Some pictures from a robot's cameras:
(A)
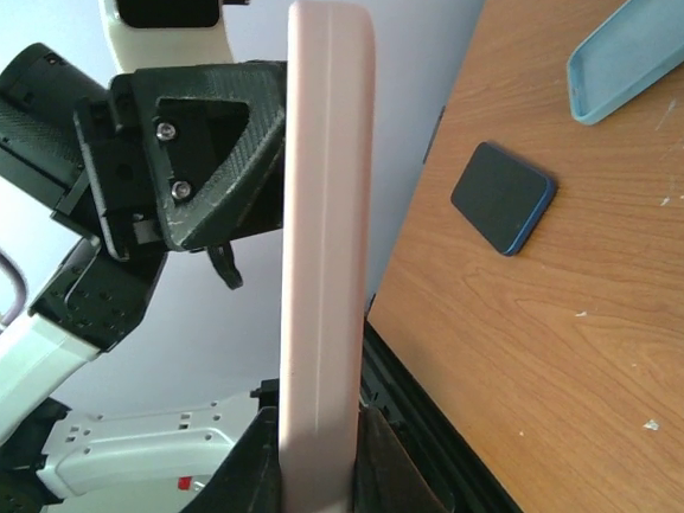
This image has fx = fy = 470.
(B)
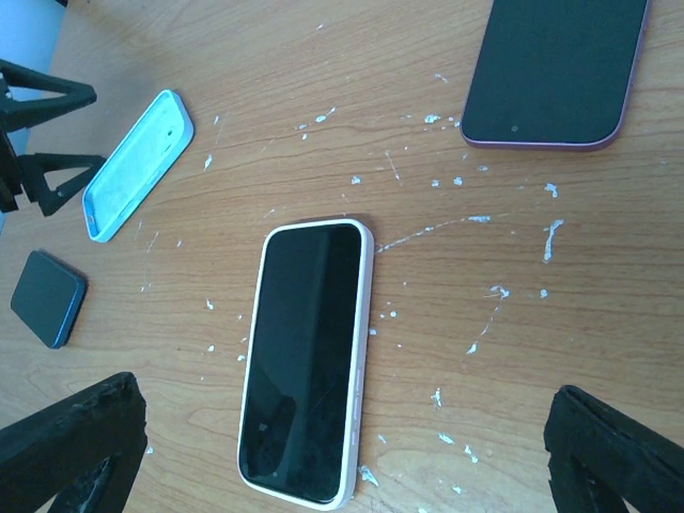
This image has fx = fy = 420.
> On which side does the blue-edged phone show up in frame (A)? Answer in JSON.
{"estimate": "right"}
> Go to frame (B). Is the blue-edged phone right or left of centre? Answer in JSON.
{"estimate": "left"}
